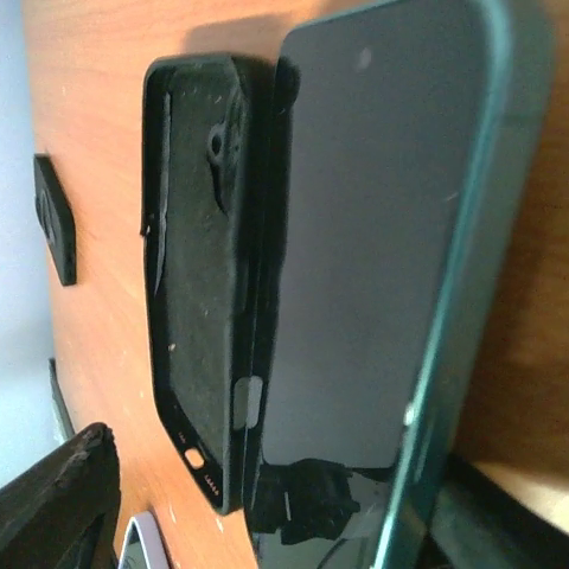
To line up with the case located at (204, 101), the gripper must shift left.
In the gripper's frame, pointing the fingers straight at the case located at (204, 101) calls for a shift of 1.6 cm left and 5.6 cm up.
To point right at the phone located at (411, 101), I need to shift 2.3 cm right and 6.5 cm up.
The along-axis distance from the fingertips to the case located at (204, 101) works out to 8.5 cm.
